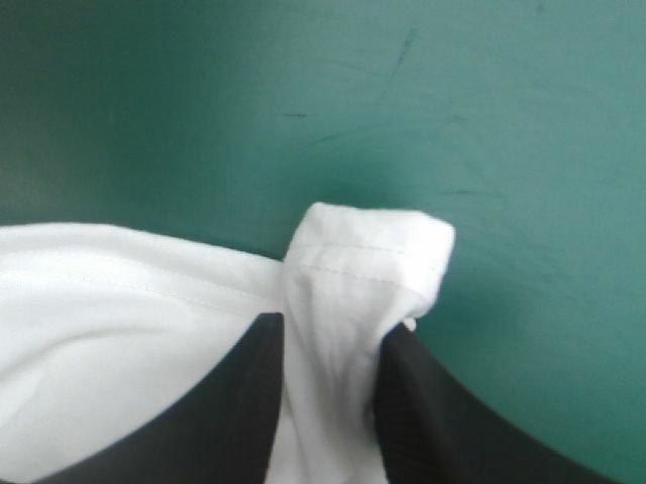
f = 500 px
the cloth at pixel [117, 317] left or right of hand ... left
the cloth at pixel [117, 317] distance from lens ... 153 mm
